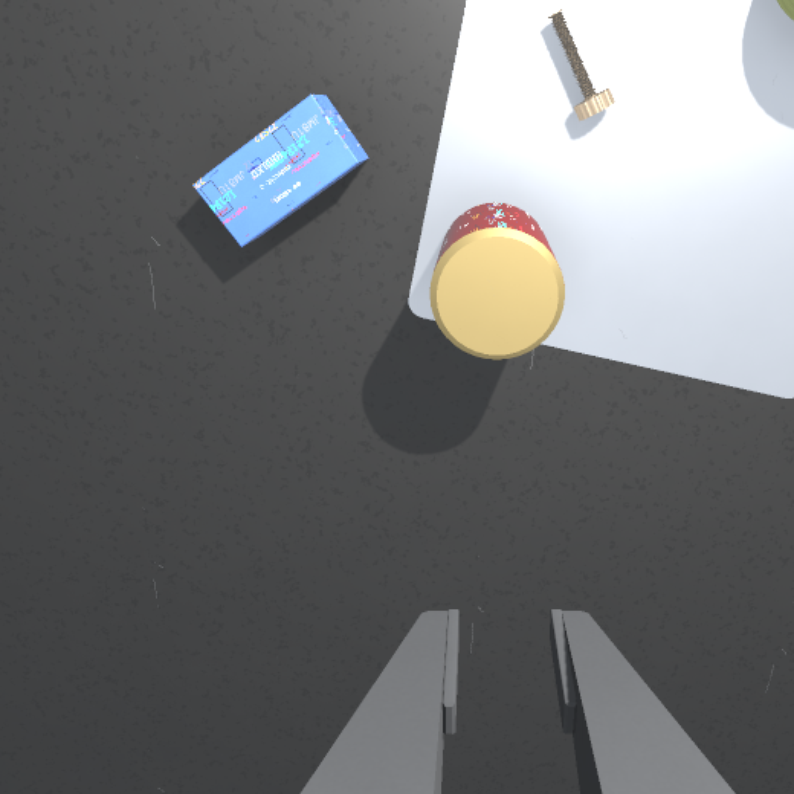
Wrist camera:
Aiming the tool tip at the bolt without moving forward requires 5.8 centimeters right and 11.2 centimeters up.
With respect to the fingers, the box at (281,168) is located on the left.
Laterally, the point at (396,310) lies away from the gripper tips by 6.3 centimeters left.
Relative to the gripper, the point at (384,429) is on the left.
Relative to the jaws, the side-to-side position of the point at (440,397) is 3.3 centimeters left.
